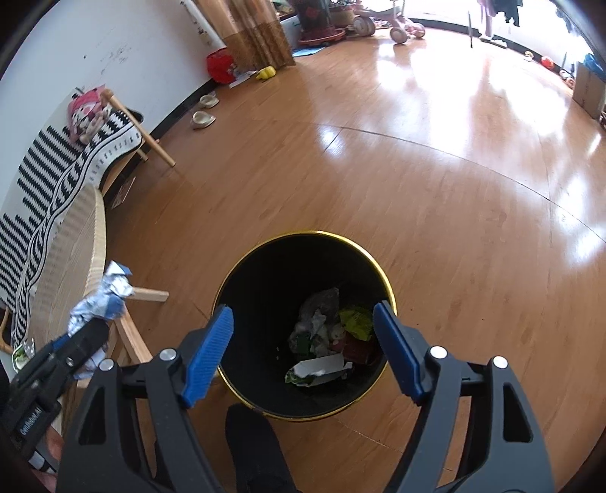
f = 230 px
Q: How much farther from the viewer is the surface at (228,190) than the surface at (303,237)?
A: 49.7 centimeters
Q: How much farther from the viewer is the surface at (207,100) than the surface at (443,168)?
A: 82.4 centimeters
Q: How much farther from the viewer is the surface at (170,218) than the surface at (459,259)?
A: 41.7 centimeters
